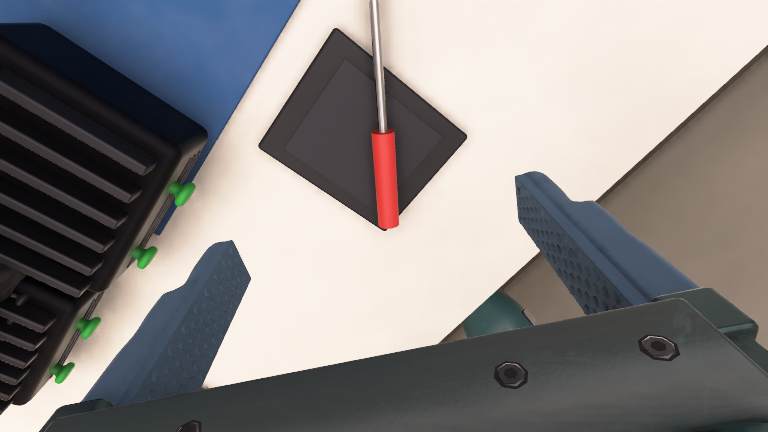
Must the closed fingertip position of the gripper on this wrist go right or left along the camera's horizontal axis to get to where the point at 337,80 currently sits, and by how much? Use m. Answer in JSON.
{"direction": "left", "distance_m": 0.031}

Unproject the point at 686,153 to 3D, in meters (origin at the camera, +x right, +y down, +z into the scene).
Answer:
(0.797, -0.165, 1.020)

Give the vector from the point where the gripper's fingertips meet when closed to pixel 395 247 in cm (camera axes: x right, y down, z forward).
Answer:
(1.4, 2.4, 20.7)

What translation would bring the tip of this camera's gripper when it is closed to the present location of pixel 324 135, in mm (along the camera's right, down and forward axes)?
(-43, -68, 150)

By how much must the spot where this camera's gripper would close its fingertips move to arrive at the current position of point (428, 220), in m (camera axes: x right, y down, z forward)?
(0.043, -0.001, 0.196)

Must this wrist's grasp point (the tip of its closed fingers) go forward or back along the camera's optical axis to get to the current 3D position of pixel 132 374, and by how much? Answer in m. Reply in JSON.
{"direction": "back", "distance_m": 0.058}

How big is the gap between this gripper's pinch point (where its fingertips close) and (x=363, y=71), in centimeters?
17.2

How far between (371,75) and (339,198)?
0.103 meters

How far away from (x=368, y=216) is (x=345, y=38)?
0.142 meters

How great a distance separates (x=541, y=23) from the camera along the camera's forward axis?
278mm

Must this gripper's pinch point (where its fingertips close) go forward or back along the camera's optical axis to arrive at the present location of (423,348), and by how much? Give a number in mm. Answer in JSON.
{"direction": "back", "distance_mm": 88}

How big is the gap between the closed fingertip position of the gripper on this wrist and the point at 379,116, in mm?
156

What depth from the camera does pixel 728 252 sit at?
804 millimetres

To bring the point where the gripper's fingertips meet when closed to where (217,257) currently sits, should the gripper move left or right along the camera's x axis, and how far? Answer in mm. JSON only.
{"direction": "left", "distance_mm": 57}

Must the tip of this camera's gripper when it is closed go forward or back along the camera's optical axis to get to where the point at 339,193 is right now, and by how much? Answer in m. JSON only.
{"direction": "forward", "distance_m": 0.175}

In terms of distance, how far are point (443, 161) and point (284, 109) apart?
5.18 inches

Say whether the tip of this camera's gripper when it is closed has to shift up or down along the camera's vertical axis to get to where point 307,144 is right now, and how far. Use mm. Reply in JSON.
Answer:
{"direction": "up", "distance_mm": 62}

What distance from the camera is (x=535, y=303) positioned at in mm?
1160

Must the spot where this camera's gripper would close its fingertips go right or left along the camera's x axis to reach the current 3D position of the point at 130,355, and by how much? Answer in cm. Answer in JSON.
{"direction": "left", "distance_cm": 6.3}

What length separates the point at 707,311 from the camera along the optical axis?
0.071 metres
